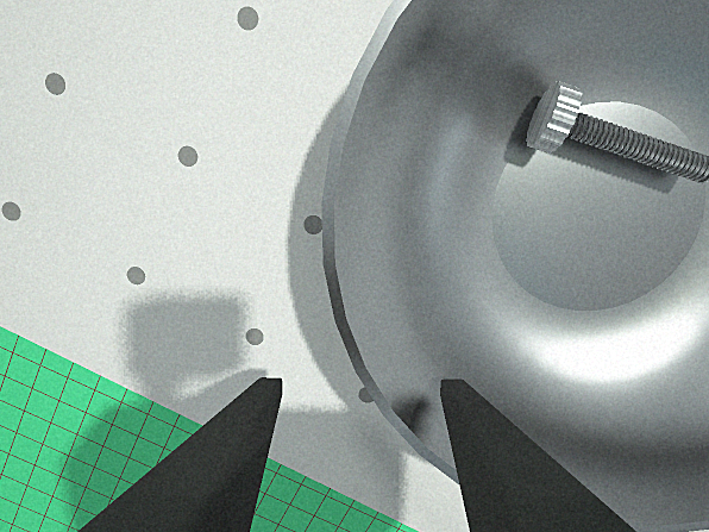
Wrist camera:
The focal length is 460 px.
Operator: please estimate depth for the bolt at x=609, y=136
In m, please. Answer in JSON.
Robot: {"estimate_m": 0.131}
Operator: Estimate how far from the lens the spot at pixel x=670, y=236 is. In m, please. Answer in JSON.
Robot: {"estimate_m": 0.150}
Operator: So how far is the bolt at x=609, y=136 from the bowl at x=554, y=242? In m, please. Answer in JSON.
Robot: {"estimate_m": 0.037}
Operator: farther from camera: the spot at pixel x=400, y=324 than the spot at pixel x=318, y=314? Answer in JSON.
Robot: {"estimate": false}
Operator: Which of the spot at pixel x=80, y=323 and the spot at pixel x=613, y=87 is at the greater distance from the camera? Answer in JSON.
Robot: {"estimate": "spot at pixel x=80, y=323"}
